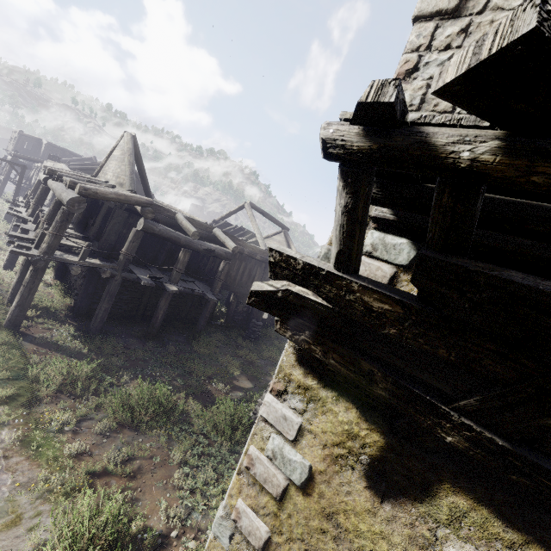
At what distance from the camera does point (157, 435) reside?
7.10 metres

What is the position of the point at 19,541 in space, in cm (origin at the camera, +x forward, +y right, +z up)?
(396, -368, -382)

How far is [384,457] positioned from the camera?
340 cm

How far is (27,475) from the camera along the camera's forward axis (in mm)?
4898

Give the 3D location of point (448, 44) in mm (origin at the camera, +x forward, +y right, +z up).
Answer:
(3609, 2261, 3028)

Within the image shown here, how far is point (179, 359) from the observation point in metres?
11.7

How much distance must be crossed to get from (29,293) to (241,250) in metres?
10.3

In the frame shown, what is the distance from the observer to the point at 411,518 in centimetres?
318

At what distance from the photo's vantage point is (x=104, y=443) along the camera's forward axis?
6238 mm

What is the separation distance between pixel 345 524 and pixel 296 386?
5.72 feet

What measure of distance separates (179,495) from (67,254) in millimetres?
9820

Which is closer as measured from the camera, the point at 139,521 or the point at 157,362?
the point at 139,521

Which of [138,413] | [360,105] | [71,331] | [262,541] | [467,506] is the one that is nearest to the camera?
[360,105]

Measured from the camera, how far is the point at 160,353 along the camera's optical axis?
11.7 metres

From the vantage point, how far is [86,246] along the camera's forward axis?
10062 millimetres

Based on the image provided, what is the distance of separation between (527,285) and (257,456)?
4.18 meters

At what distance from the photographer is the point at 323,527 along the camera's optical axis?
368cm

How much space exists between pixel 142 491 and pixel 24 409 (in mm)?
3448

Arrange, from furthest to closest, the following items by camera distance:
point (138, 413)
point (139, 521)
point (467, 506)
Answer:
1. point (138, 413)
2. point (139, 521)
3. point (467, 506)

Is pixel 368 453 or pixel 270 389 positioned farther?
pixel 270 389

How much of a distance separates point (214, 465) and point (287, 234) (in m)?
20.3

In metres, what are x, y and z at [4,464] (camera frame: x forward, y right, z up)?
(4.93, -4.84, -3.38)
